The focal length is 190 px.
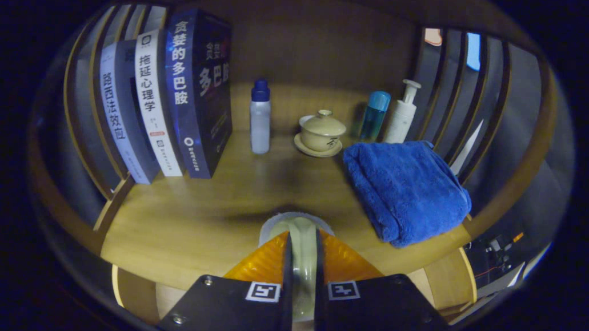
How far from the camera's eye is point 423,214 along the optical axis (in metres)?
0.167

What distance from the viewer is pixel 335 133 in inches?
11.50

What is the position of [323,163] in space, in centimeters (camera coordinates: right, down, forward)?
(4.9, -0.4, 32.1)

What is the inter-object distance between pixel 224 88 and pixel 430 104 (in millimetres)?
398

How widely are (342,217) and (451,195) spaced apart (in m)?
0.163

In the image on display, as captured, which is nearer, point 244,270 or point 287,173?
point 244,270

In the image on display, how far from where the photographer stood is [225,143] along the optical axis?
0.349 m

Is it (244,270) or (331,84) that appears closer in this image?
(244,270)

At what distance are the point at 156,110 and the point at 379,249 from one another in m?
0.339

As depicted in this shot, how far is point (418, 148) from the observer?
271 millimetres

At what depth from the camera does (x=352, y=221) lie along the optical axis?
219 mm

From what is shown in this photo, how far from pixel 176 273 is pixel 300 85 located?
0.398 metres

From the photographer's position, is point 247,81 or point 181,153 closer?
point 181,153

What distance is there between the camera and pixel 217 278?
6.4 cm

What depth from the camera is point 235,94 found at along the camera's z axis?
0.336 metres

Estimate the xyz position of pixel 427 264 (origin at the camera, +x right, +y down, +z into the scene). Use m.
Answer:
(0.163, 0.145, 0.157)

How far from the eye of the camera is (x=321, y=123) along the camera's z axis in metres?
0.299

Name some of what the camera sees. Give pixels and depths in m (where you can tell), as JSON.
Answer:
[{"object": "folded blue towel", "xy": [408, 190], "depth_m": 0.193}, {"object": "clear blue bottle", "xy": [375, 115]}, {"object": "white pump bottle", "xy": [401, 113], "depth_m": 0.313}, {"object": "wooden table", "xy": [193, 219], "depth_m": 0.203}, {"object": "blue cap", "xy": [260, 93], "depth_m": 0.263}, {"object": "saucer", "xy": [315, 153], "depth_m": 0.318}]
